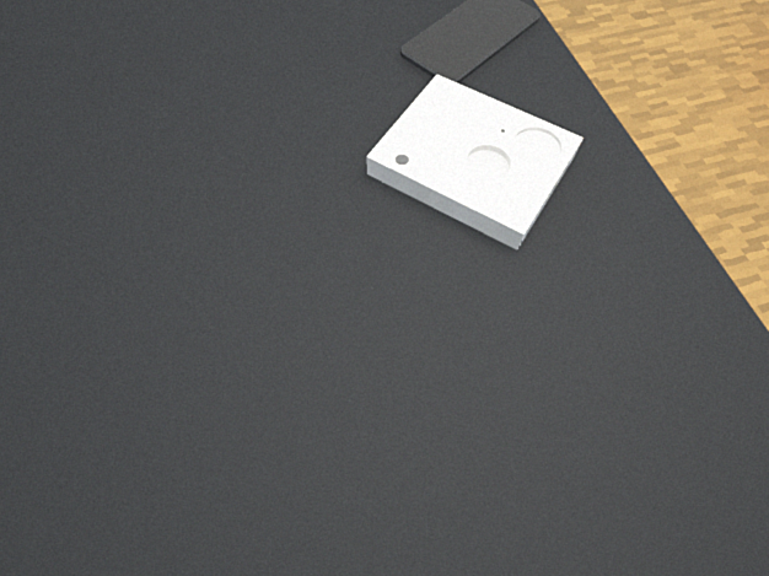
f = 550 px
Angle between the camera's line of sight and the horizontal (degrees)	62
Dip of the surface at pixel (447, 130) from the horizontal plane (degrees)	0
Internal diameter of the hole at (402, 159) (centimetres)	1.3
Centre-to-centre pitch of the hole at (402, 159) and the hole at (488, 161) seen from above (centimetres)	7.3
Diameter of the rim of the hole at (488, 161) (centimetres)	3.8
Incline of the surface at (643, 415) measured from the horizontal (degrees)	0
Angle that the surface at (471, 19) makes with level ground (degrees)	0
